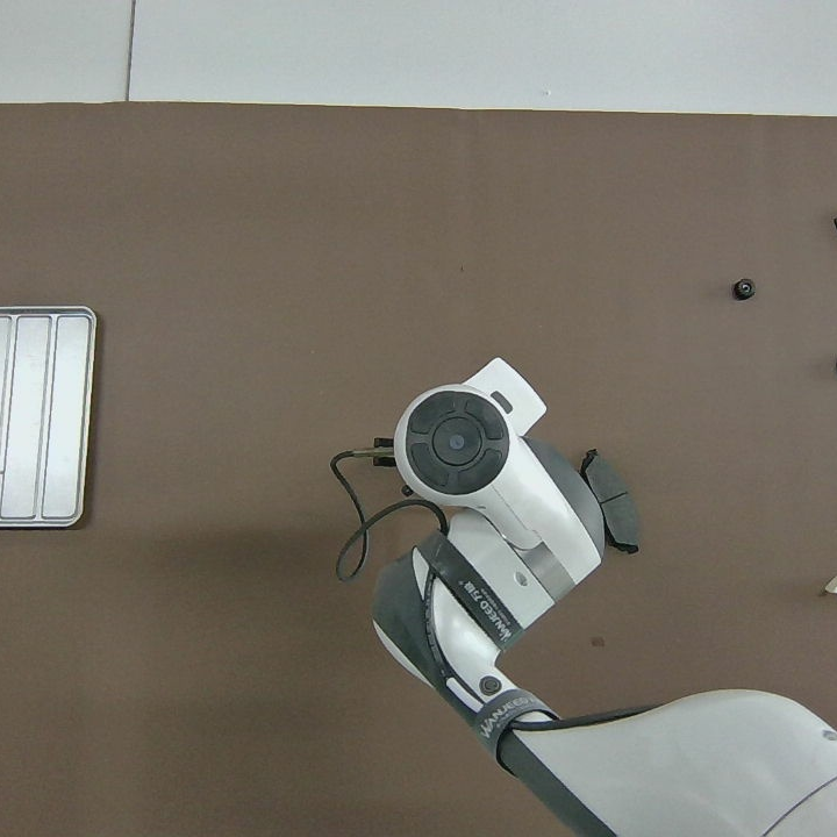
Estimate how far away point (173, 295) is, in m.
0.893
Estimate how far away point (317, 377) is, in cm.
88.8
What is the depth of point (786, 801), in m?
0.376
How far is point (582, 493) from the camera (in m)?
0.571
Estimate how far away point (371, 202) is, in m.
0.917
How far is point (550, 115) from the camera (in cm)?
93.1
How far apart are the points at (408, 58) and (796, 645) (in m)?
0.796
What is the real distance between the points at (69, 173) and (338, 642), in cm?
61.8
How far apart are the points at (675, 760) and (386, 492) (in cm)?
50.0
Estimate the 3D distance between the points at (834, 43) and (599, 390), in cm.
51.4
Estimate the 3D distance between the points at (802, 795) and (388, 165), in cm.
76.3
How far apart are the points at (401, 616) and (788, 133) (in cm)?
73.8
